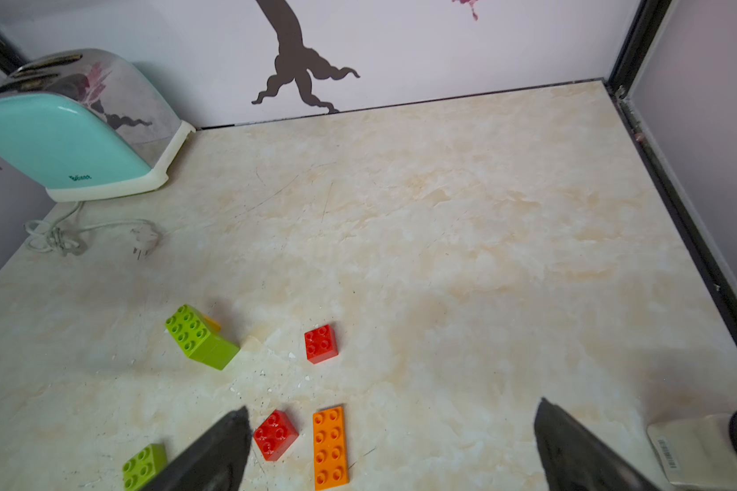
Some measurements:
<question>Tapping the small green brick at (x=146, y=463) on its right edge sends it which way, away from the centre or toward the centre of the image?</question>
<answer>away from the centre</answer>
<question>Would the small green brick at (x=146, y=463) be on the left or right hand side of a person looking over the camera's shoulder?</question>
<answer>left</answer>
